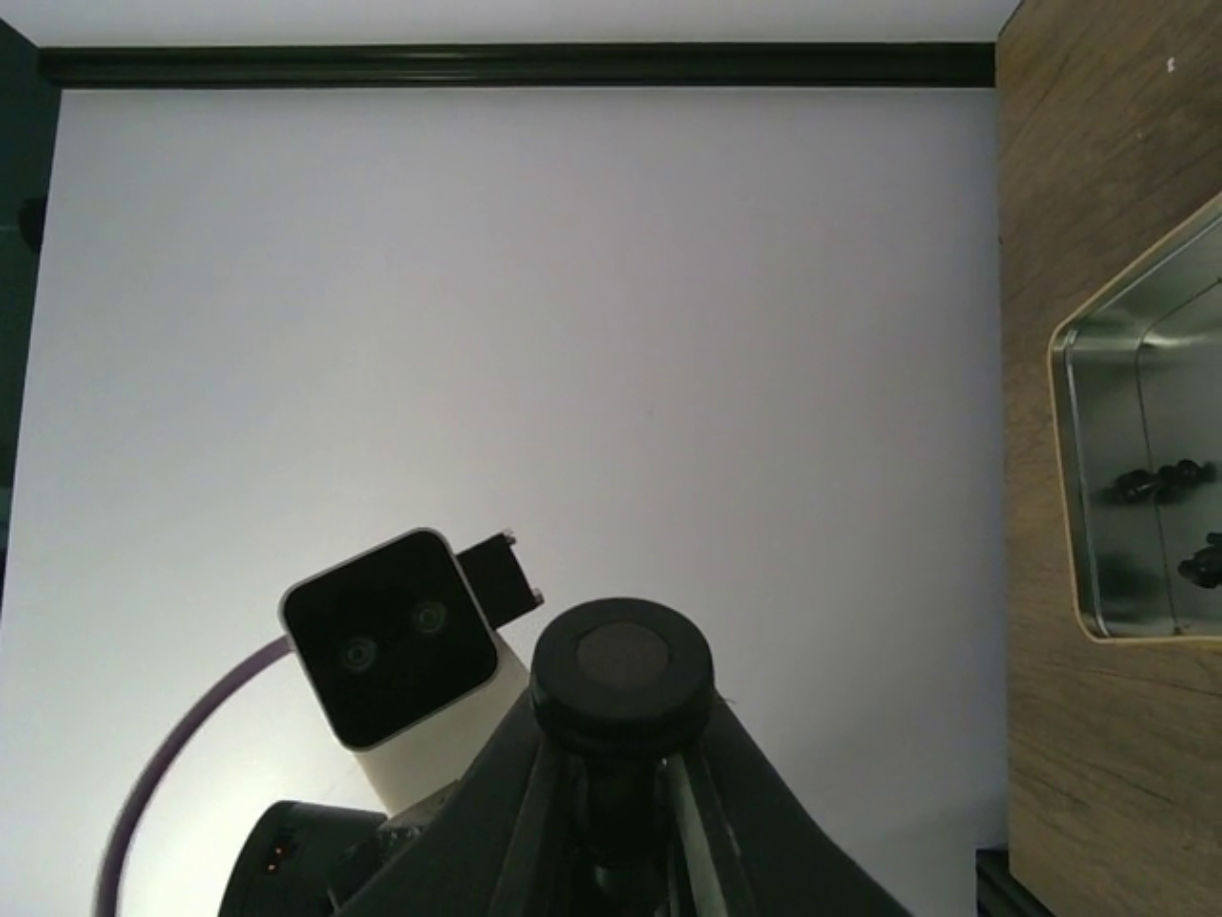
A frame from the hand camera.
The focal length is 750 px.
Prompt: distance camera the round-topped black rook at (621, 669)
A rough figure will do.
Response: 7 cm.

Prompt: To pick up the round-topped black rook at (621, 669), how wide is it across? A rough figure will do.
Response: 2 cm.

